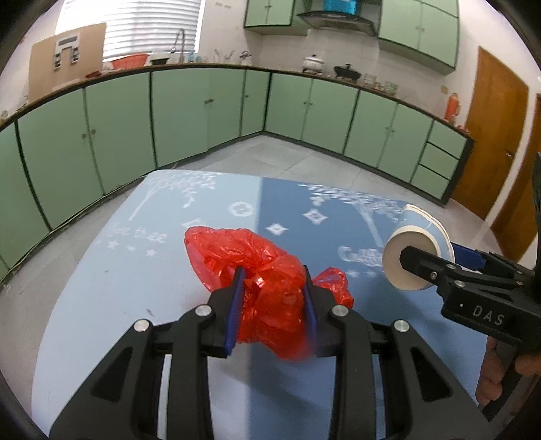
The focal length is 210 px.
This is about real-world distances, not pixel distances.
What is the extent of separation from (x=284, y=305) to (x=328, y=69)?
105.62 inches

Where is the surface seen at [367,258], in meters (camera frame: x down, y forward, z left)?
(0.046, 0.241, -0.120)

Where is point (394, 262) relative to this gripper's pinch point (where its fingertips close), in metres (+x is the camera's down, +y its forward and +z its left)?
(-0.004, 0.008, -0.094)

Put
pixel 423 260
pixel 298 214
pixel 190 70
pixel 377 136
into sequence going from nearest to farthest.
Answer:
pixel 423 260
pixel 298 214
pixel 190 70
pixel 377 136

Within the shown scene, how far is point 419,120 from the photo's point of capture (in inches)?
51.99

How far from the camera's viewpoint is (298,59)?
2006mm

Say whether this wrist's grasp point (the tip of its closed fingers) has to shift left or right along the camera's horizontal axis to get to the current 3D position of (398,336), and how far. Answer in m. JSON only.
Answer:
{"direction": "right", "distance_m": 0.046}

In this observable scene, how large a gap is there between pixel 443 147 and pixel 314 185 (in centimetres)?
184.6

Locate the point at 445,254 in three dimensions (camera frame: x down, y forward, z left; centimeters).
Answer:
(2.8, 13.0, -14.8)

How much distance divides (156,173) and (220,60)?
2187 mm

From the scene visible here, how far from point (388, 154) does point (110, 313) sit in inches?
82.44

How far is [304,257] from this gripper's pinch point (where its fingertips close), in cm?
10.8

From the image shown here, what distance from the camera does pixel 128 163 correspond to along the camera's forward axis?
1.05 metres

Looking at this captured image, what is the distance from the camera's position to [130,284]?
0.17m

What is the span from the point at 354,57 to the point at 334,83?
690 millimetres

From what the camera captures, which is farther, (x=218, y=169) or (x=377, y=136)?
(x=377, y=136)

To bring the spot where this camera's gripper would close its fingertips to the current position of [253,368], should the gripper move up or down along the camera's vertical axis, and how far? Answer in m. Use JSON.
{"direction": "down", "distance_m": 0.081}

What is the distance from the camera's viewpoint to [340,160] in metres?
1.94

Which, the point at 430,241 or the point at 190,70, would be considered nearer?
the point at 430,241

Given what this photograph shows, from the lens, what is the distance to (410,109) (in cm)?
132.4

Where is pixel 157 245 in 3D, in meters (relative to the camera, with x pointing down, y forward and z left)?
(0.028, 0.216, 0.134)

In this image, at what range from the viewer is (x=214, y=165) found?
1.53 metres

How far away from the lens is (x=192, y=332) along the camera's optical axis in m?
0.06

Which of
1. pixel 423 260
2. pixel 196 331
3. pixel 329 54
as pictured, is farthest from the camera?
pixel 329 54

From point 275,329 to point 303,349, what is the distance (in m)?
0.02

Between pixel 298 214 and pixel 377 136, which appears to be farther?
pixel 377 136

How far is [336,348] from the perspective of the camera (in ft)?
0.20
